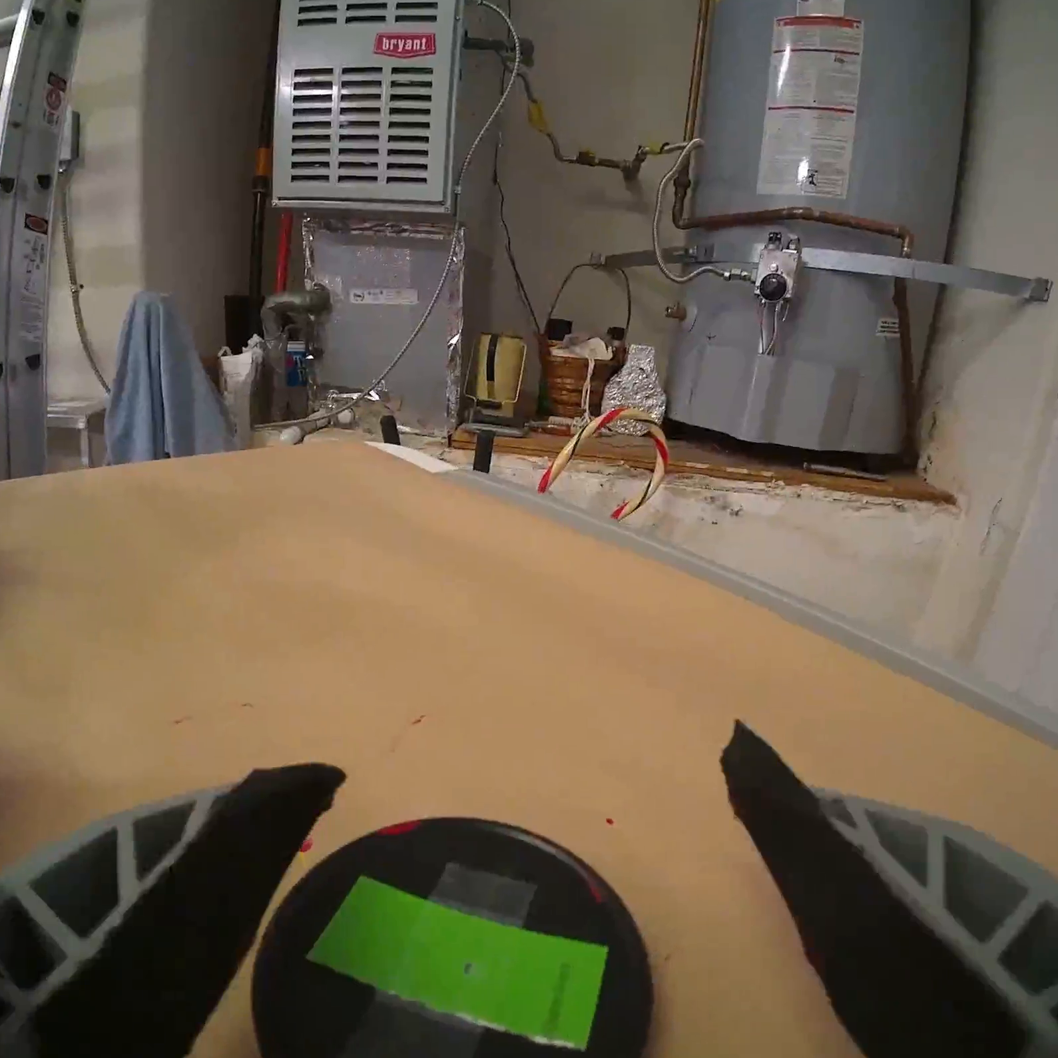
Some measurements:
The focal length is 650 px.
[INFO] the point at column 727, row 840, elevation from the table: 0.000 m
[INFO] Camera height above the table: 0.119 m
